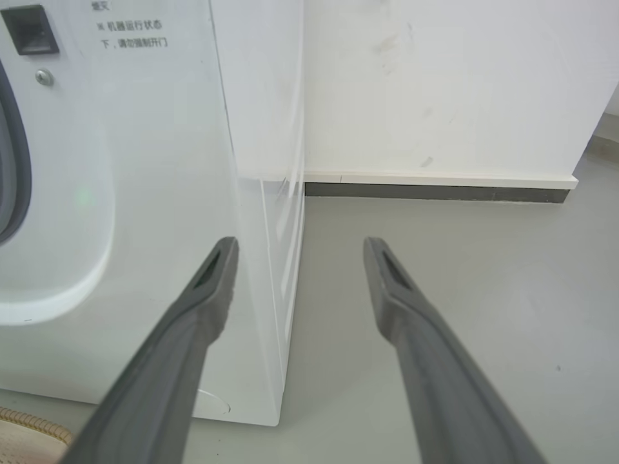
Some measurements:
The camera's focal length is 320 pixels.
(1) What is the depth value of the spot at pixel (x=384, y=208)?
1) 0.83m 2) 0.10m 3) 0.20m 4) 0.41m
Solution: 1
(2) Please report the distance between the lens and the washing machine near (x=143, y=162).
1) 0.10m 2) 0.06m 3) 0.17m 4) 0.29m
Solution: 3
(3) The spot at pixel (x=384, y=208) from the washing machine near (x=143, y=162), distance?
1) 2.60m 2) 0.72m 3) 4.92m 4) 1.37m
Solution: 2
